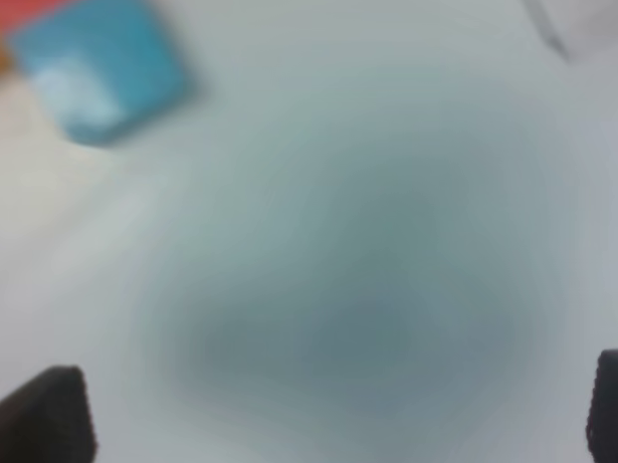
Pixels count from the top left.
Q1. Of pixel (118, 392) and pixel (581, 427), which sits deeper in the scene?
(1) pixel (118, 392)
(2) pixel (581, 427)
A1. 2

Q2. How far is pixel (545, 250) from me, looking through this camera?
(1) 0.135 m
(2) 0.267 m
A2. 2

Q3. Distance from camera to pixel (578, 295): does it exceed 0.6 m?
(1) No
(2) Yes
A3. 1

